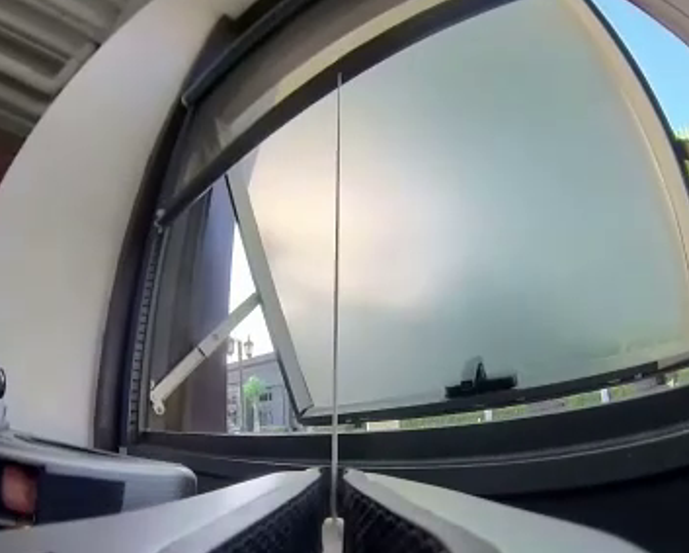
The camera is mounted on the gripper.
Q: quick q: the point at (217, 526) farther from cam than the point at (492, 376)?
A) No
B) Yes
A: A)
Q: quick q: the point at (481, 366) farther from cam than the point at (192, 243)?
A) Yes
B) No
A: B)
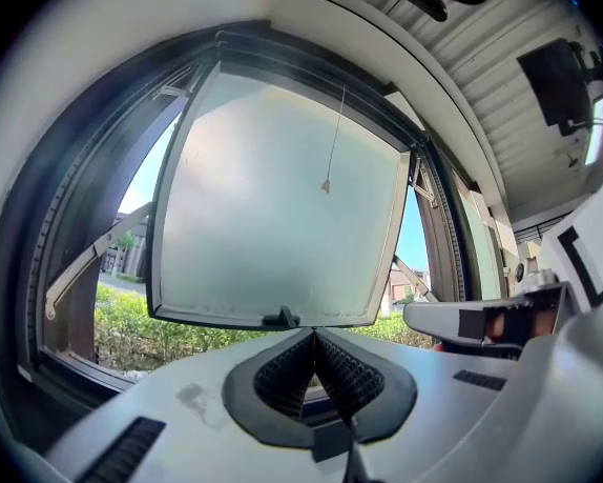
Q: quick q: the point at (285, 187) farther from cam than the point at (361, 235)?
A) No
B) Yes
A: A)
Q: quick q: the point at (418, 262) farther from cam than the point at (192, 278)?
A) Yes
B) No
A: A)
